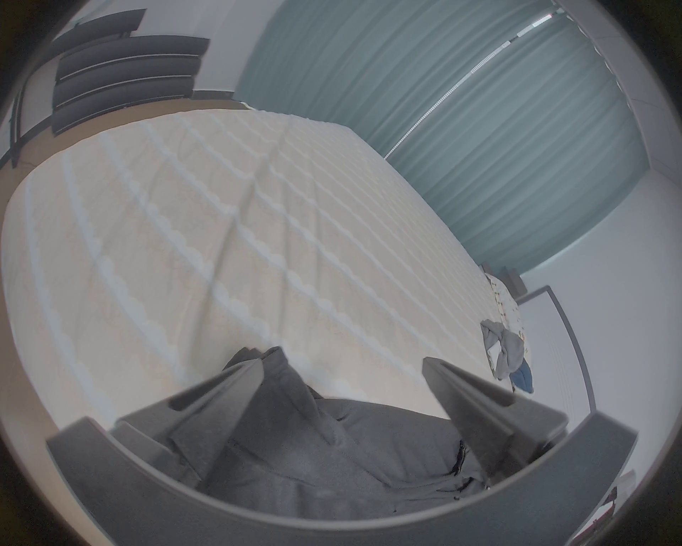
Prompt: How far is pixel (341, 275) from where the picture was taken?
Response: I'd say 27.6cm.

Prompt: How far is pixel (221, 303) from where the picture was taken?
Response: I'd say 15.8cm.

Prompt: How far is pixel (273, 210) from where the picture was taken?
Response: I'd say 25.8cm.

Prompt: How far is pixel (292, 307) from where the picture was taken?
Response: I'd say 20.4cm.

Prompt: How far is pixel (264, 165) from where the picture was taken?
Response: I'd say 29.7cm.

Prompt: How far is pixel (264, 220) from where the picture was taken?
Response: I'd say 23.9cm.

